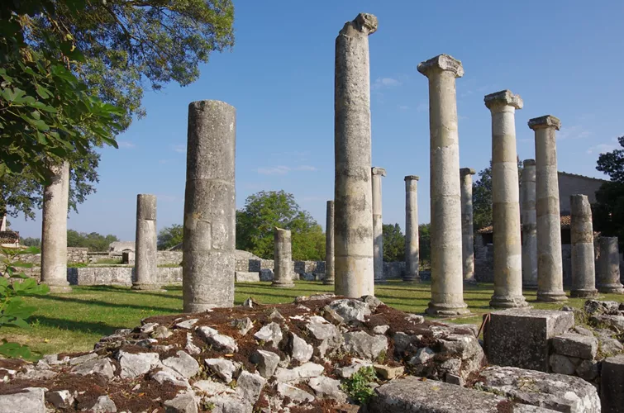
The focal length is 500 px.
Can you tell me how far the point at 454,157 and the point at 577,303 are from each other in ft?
25.2

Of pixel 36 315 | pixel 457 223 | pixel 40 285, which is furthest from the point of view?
pixel 457 223

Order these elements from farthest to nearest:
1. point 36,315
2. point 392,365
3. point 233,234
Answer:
point 36,315
point 233,234
point 392,365

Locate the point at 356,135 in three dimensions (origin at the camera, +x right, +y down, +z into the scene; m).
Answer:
(0.99, -1.57, 11.09)

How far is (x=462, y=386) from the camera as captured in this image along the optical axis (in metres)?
5.28

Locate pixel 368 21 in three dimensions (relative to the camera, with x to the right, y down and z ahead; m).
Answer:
(1.29, -4.23, 11.46)

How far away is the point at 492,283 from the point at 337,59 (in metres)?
22.6

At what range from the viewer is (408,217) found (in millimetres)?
31344

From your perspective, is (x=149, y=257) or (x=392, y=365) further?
(x=149, y=257)

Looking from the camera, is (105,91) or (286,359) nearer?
(286,359)

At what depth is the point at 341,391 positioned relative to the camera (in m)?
5.52

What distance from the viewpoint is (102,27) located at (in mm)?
16141

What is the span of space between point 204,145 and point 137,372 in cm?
490

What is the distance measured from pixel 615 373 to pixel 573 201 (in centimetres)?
1689

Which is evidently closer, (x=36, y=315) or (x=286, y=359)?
(x=286, y=359)

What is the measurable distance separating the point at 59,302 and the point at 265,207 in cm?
4080

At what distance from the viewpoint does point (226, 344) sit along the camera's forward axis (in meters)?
5.41

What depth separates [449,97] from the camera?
14023 mm

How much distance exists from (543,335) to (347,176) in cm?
514

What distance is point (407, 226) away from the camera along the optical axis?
3144 centimetres

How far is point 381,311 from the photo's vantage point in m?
7.05

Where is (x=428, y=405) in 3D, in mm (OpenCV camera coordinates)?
(1086, 1860, 4664)

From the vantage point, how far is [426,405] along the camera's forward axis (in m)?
4.67
